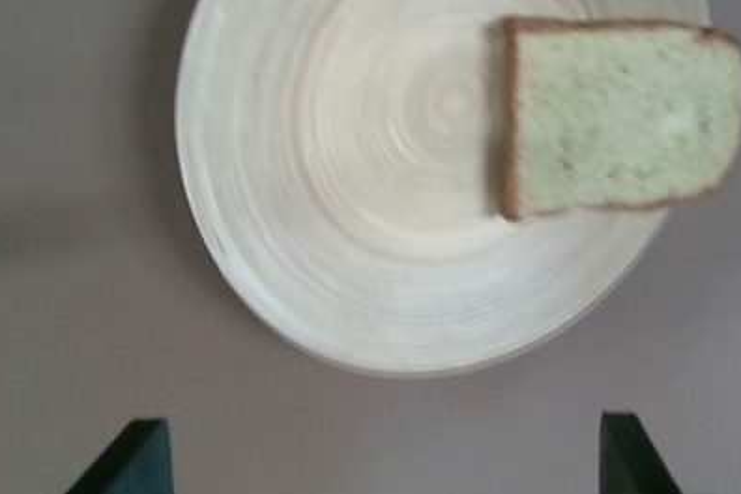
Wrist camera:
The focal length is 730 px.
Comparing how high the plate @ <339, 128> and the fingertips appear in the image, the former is higher.
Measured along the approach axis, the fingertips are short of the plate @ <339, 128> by 22 cm.
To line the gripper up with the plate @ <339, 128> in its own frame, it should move 4 cm left and 6 cm up.
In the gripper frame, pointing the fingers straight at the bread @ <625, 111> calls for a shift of 12 cm right and 7 cm up.
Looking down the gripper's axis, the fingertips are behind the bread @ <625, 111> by 25 cm.
